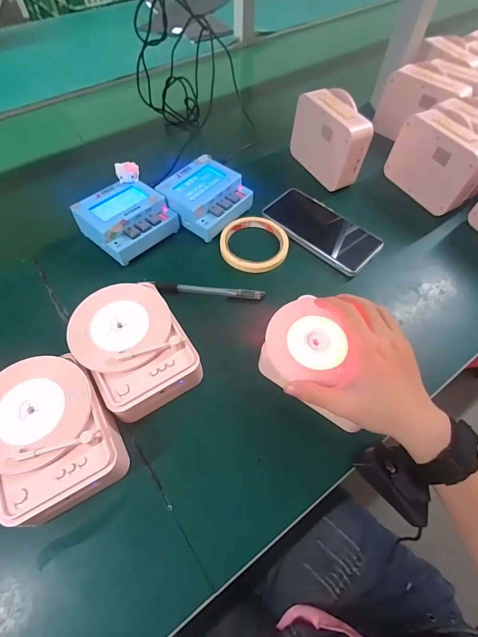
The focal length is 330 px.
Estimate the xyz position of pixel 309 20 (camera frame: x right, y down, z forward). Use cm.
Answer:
(17.2, -73.0, 80.3)

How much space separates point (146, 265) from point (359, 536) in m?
0.431

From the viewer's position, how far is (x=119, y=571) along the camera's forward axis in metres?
0.276

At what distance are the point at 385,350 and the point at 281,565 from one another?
11.33 inches

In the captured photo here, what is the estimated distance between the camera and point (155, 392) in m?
0.314

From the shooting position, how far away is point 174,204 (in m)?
0.451

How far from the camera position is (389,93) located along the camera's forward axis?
556 mm

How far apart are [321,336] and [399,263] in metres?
0.199

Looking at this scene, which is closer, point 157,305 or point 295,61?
point 157,305

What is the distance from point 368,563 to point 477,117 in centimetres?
59.3

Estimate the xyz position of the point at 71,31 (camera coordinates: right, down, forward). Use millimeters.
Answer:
(-501, -860, 980)

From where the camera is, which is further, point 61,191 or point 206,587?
point 61,191

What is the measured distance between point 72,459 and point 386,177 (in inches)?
22.81

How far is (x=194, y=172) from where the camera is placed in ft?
1.556

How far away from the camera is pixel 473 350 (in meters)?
0.391

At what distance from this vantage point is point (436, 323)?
1.319ft

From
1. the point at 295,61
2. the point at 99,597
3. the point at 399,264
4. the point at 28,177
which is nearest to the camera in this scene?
the point at 99,597

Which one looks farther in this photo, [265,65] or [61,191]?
[265,65]

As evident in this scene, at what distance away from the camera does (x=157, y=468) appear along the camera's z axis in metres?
0.313

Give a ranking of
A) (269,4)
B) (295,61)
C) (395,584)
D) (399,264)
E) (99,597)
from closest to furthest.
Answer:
(99,597) → (395,584) → (399,264) → (269,4) → (295,61)

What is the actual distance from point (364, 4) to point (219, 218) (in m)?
0.724

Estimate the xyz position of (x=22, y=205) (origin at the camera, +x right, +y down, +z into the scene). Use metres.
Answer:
(-0.461, -0.240, 0.696)

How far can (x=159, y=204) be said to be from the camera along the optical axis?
445 mm
